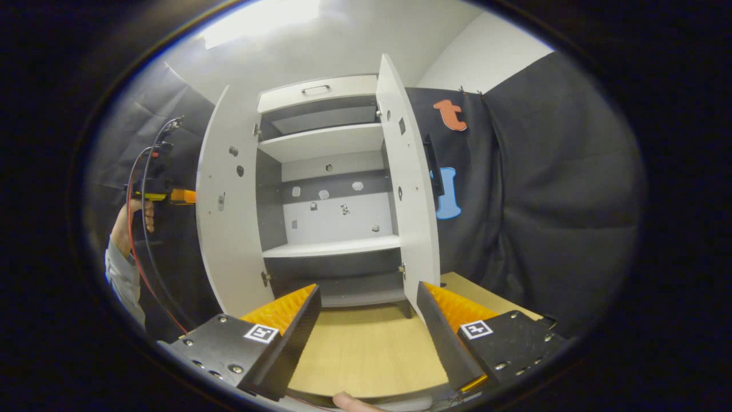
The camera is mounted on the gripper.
Query: Is the surface at (363, 277) nearer to the camera than the wood floor at (366, 349), or the other way round?
Result: The wood floor at (366, 349).
Query: I need to know if the surface at (273, 292) is closer than 90 cm to the camera.
Result: Yes.
Query: Guess how far the surface at (269, 147) is from the lens.
Result: 62.5 cm.
Query: From the camera's point of view, is the surface at (227, 135) or the surface at (387, 193) farther away?
Result: The surface at (387, 193).
Query: how far away is the surface at (372, 270) from the camera in this shot
Result: 86.8 cm.
Query: Depth of the surface at (386, 340) from the viewer?
Result: 44.9 cm.
Query: For the log: distance between the wood floor at (366, 349) and the surface at (273, 292)?
Result: 41.0 cm.
